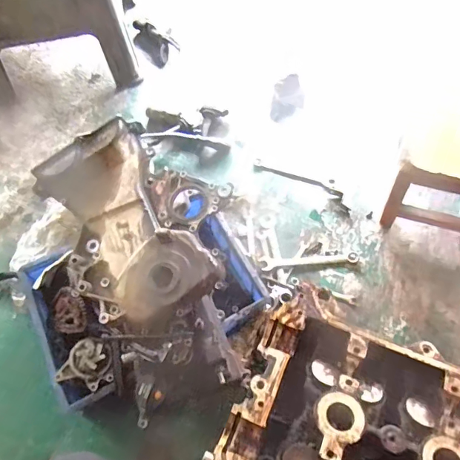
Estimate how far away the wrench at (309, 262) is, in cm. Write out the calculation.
Opposite edges: (260, 265), (359, 258)
True size parallel to the image plane ~ 23.1 cm
Apparent size = sqrt((359 - 260)**2 + (265 - 258)**2) = 99 px
Focal length ~ 440 px
Depth = focal length * true size / apparent size = 440 * 23.1 / 99 = 102.7 cm
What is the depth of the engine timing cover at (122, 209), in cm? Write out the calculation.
Opposite edges: (63, 147), (169, 311)
True size parallel to the image plane ~ 36.7 cm
Apparent size = sqrt((169 - 63)**2 + (311 - 147)**2) = 195 px
Depth = focal length * true size / apparent size = 440 * 36.7 / 195 = 82.8 cm
